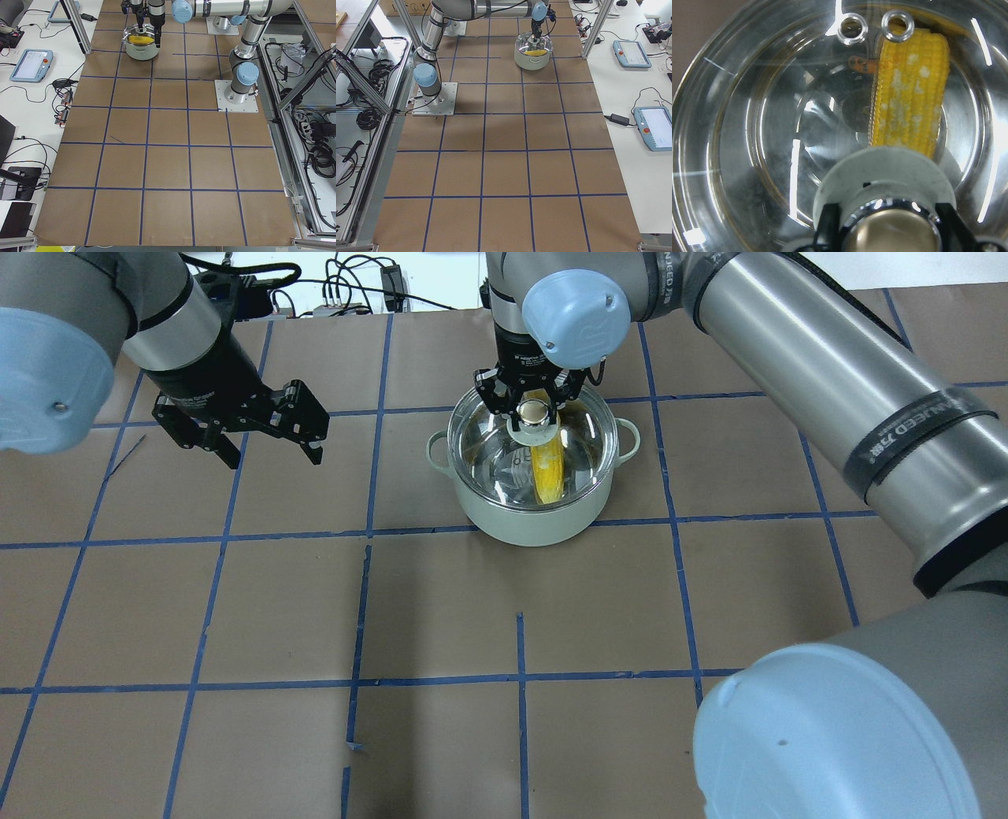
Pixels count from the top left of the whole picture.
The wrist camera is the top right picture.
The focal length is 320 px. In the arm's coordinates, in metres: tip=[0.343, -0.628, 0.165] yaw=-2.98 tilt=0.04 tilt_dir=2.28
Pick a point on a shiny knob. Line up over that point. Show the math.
Shiny knob: at (890, 242)
Going straight down, the gripper lands at: (887, 220)
Gap right in the image ≈ -0.001 m
Gap up in the image ≈ 0.006 m, ignoring height (the point only appears below the landing spot because of the viewpoint)
Image right, in the arm's axes = (cos(yaw), sin(yaw)) = (cos(-2.98), sin(-2.98)) = (-0.987, -0.161)
Image up, in the arm's axes = (-sin(yaw), cos(yaw)) = (0.161, -0.987)
Move = gap right × image right + gap up × image up = -0.001 × (-0.987, -0.161) + 0.006 × (0.161, -0.987) = (0.002, -0.006) m
New position = tip + move = (0.343, -0.628) + (0.002, -0.006) = (0.345, -0.634) m
Distance to move = √(0.002² + (-0.006)²) = 0.006 m
Lined up before moving (within 0.02 m)? 0.006 < 0.02, so yes
